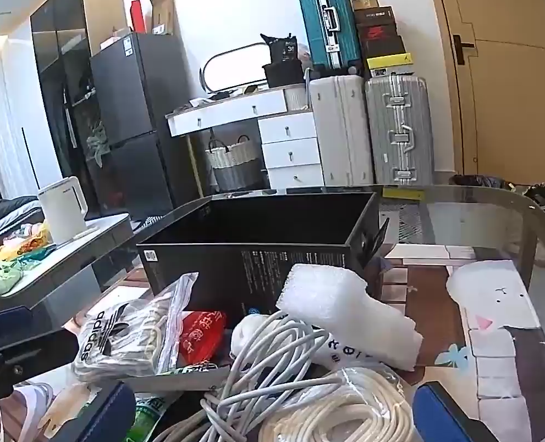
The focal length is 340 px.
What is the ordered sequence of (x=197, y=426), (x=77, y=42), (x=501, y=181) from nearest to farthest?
(x=197, y=426)
(x=501, y=181)
(x=77, y=42)

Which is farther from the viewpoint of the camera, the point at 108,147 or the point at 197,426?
the point at 108,147

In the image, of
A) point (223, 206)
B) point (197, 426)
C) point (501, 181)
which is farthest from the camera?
point (501, 181)

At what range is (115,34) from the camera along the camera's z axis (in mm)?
2194

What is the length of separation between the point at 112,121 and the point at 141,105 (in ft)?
1.104

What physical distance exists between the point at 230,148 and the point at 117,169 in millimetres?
1032

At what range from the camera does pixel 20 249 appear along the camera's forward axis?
41.84 inches

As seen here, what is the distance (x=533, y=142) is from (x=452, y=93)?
682mm

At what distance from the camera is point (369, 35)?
1728 millimetres

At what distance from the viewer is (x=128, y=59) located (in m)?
2.069

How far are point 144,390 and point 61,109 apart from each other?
321.3 cm

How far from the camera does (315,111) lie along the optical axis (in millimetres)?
1876

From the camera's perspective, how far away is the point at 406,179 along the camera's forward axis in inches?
71.14

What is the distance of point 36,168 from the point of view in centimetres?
285.1

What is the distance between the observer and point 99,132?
2525 mm

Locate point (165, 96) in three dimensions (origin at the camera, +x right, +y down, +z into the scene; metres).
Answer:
(-0.775, -0.953, 2.301)

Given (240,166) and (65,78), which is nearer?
(240,166)

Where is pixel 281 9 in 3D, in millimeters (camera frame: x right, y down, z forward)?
(56, -1530, 2058)

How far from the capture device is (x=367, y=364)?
0.170m

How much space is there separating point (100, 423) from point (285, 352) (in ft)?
0.392

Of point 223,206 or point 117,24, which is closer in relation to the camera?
point 223,206

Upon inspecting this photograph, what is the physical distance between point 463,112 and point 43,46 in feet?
11.453

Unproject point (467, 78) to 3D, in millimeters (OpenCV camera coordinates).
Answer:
(1273, -1033, 1865)
